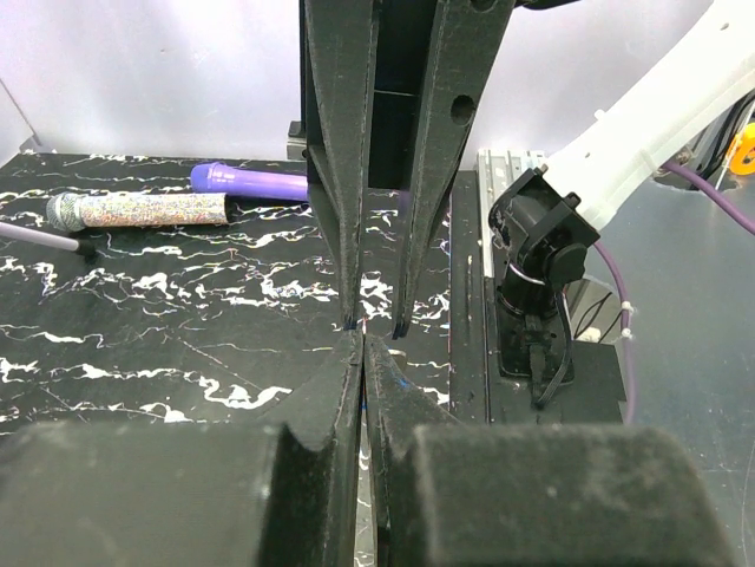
Operator: From the image, estimate how long the glittery tube really is.
Robot: 0.189 metres.
Operator: Let me know the depth of the glittery tube.
Robot: 0.585 metres.
Operator: To grasp the glittery tube, what opening width is needed?
Robot: 0.038 metres.
